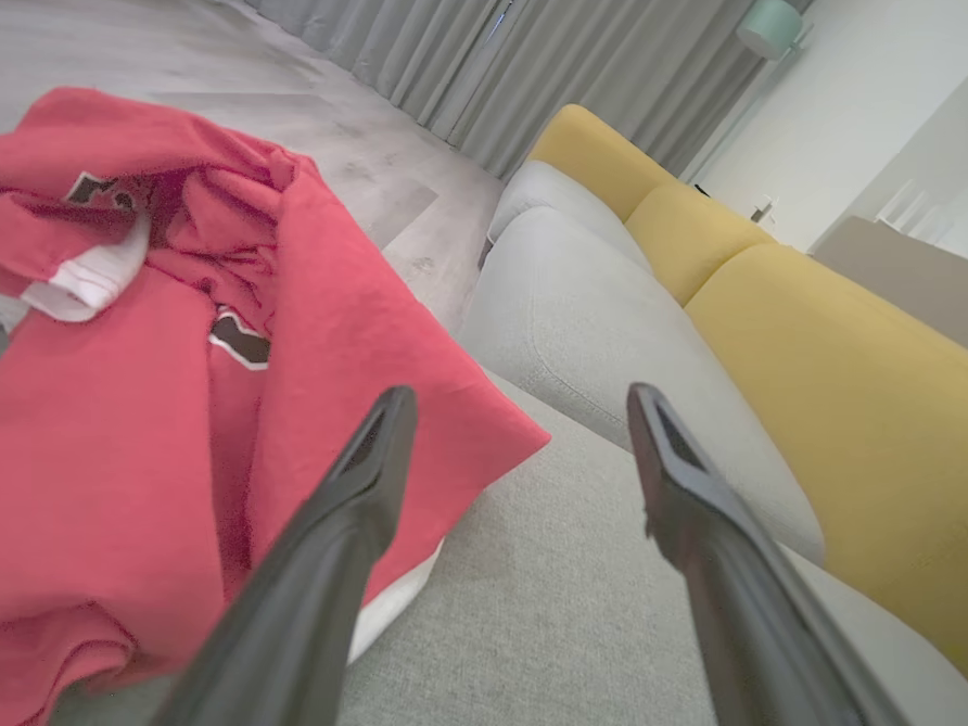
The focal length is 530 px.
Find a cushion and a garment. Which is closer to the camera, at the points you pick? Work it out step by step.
Cushion: pixel (577, 328), depth ≈ 75.3 cm
Garment: pixel (226, 326), depth ≈ 18.5 cm
Comparison: 18.5 < 75.3
Closer to the camera: garment
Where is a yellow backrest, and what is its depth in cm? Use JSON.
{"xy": [688, 230], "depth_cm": 196.2}
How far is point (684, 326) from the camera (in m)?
1.24
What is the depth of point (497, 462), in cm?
24.3
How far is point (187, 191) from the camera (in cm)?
20.1
